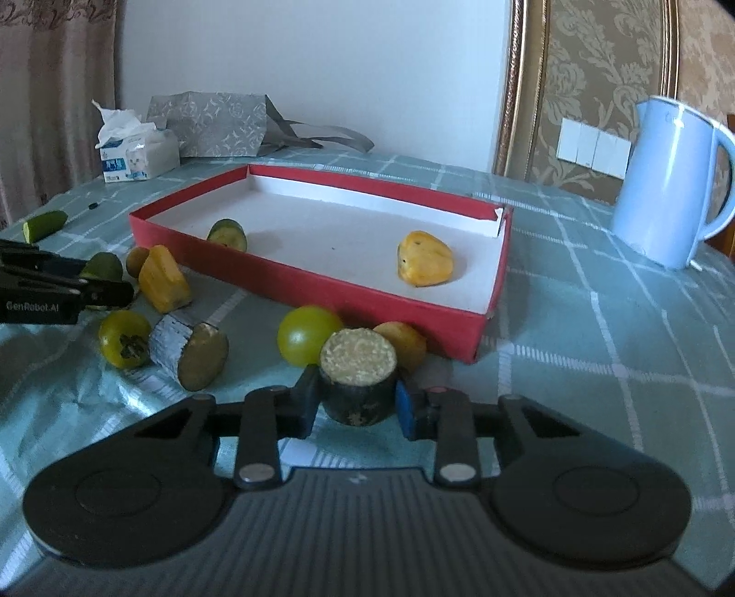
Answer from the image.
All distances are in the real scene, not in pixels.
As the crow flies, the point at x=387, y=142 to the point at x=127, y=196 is 0.591 meters.
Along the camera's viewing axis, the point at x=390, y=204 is 0.356 meters out.
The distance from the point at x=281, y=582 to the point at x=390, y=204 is 0.352 meters.
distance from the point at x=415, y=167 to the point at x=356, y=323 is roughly 0.438 meters
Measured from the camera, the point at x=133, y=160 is 0.460 meters away.
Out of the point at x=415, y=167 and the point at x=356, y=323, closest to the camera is the point at x=356, y=323.
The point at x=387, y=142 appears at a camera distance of 0.774 meters.
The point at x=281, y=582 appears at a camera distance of 0.032 meters.
